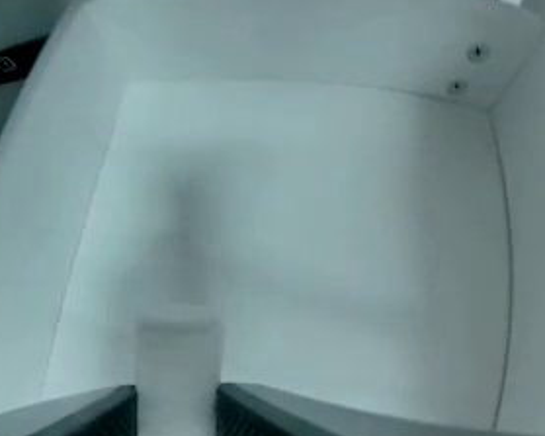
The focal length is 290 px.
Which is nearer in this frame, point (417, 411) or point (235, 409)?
point (235, 409)

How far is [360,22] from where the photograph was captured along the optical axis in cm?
17.0

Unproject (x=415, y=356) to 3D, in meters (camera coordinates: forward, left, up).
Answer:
(0.164, -0.085, -0.076)

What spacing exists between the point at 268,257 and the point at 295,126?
89 mm

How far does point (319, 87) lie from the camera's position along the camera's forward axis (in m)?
0.210

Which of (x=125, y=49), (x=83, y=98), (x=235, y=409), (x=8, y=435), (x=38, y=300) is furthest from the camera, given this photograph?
(x=125, y=49)

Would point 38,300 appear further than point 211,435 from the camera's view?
Yes

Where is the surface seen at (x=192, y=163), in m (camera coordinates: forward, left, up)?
(0.187, 0.051, 0.037)

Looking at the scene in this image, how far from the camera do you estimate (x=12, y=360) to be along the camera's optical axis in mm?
106

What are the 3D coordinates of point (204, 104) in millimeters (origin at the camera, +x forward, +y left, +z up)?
(200, 45, 81)

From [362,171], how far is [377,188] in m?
0.014

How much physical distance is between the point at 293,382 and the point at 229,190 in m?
0.118

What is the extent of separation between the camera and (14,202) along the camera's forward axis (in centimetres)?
10.7

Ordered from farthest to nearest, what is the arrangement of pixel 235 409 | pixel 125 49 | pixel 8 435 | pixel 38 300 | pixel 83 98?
pixel 125 49 > pixel 83 98 > pixel 38 300 > pixel 235 409 > pixel 8 435

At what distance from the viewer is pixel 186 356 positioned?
97mm

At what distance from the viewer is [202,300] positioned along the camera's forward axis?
16.3 cm

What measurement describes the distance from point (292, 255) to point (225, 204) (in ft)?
0.164

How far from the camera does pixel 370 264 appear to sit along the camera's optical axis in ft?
0.583

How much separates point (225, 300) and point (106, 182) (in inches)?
4.43

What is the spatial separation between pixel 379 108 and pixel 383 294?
0.405ft

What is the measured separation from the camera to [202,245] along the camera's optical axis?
0.565 ft

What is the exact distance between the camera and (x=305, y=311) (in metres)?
0.166

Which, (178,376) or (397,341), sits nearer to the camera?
(178,376)
